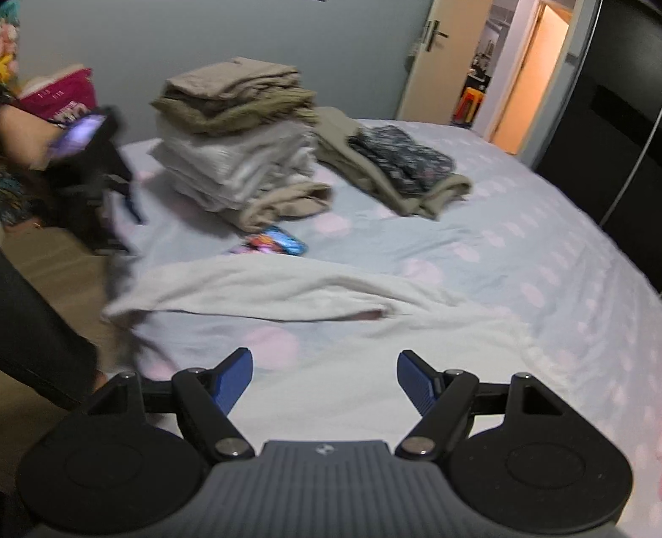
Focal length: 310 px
**Question:** how far away is the open doorway at (x=521, y=75) from the camera in this shot
A. 8.8 ft
B. 4.5 ft
**Answer:** A. 8.8 ft

**Question:** depth check: the spot at pixel (x=365, y=46) vs the spot at pixel (x=391, y=116), which is farther
A. the spot at pixel (x=365, y=46)
B. the spot at pixel (x=391, y=116)
**Answer:** B. the spot at pixel (x=391, y=116)

**Question:** please estimate depth for the spot at pixel (x=482, y=277)
A. 1.9 ft
B. 8.5 ft
C. 4.0 ft
D. 0.9 ft
**Answer:** A. 1.9 ft

**Question:** Where along the depth axis is the spot at pixel (x=365, y=83), counting from the camera?
A. 21.3 ft
B. 11.6 ft
C. 38.9 ft
D. 6.4 ft
**Answer:** D. 6.4 ft

